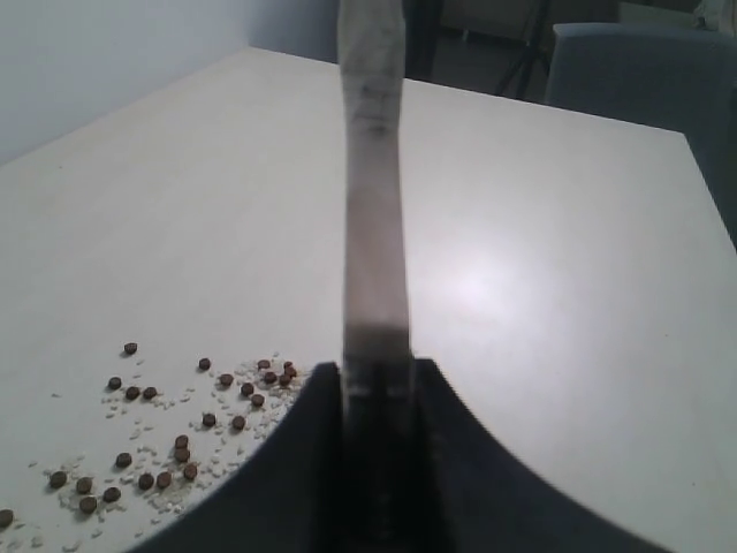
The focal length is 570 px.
Q: Find the depth of the grey chair at pixel (632, 57).
A: About 103.8 cm
Q: between the brush at pixel (373, 230) and the spot at (531, 122) which is further from camera
A: The spot at (531, 122)
Q: Find the depth of the spot at (610, 133).
A: About 80.9 cm
Q: dist the spot at (500, 315) to the grey chair at pixel (632, 57)?
A: About 81.5 cm
Q: If I'm looking through this camera, how far away is the spot at (304, 118)?
A: About 71.8 cm
Q: So how far away from us is the spot at (22, 151) in this picture?
A: About 54.9 cm
